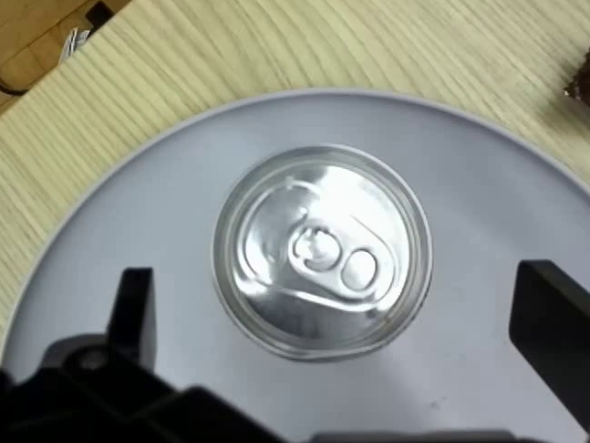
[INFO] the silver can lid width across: 9 centimeters.
